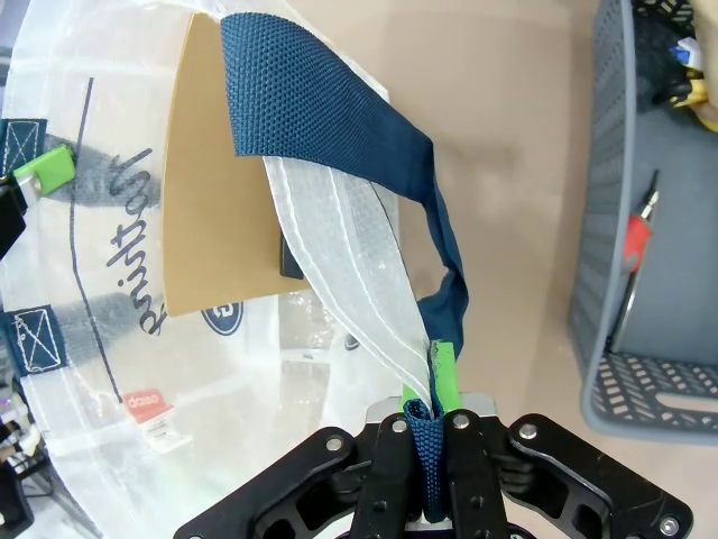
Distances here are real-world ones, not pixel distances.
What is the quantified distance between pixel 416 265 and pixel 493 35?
0.688 feet

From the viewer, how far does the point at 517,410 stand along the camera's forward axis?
31.2cm

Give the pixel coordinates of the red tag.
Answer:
(144,402)

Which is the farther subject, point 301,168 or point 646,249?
point 646,249

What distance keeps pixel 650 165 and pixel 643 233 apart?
61mm

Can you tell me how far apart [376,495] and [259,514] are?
2.6 cm

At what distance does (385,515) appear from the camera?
2.92 inches

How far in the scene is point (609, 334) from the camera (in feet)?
0.92

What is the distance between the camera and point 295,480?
0.09 metres

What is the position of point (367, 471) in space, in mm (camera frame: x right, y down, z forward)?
(4, 49, 98)

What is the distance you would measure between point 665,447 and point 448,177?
308 millimetres

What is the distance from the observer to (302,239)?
105mm

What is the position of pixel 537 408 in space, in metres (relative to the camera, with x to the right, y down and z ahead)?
(0.153, 0.104, 0.305)

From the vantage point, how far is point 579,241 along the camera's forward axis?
0.28m

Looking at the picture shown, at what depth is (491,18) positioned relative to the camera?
0.29 m

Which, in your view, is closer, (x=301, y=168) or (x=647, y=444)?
(x=301, y=168)

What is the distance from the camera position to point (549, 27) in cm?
27.0
